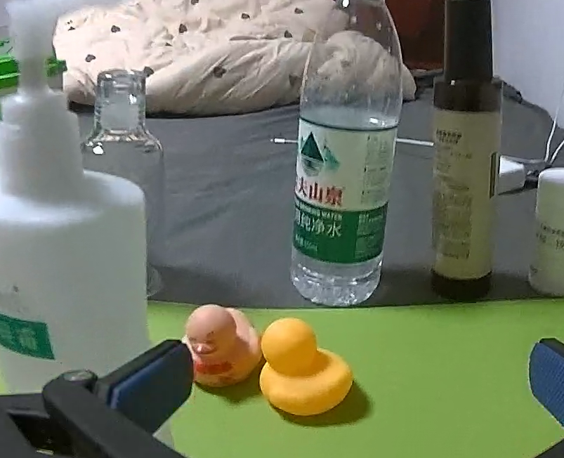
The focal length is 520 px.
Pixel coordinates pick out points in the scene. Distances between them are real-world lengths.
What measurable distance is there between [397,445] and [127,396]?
0.157 meters

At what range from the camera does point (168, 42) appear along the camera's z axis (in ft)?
3.684

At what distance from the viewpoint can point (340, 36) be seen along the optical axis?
29.4cm

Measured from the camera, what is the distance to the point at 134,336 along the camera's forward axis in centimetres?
15.6

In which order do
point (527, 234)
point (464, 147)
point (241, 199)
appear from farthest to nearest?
point (241, 199), point (527, 234), point (464, 147)

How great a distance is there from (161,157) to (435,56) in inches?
66.01

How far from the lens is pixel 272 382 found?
245 millimetres

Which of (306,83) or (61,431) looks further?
(306,83)

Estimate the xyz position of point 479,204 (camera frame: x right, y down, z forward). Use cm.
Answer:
(12.3, -1.6, 31.2)

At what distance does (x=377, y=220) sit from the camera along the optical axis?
33.2 cm

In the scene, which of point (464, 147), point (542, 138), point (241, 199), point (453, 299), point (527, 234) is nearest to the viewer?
point (464, 147)

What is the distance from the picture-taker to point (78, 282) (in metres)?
0.137

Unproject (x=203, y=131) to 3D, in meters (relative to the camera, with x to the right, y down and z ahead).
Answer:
(-0.135, -0.162, 0.870)

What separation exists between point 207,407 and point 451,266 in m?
0.185

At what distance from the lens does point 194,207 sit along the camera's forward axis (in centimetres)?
52.3

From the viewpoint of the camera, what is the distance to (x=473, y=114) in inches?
11.50

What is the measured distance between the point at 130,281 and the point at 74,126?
0.047 meters

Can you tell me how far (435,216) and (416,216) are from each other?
0.491ft

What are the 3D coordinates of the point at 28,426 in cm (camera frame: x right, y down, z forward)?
(-5.0, 3.7, 8.7)

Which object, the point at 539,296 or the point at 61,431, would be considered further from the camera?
the point at 539,296

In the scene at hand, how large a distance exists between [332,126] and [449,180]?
0.081m

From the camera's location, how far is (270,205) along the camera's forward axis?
0.524m

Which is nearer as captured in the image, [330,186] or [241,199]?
[330,186]
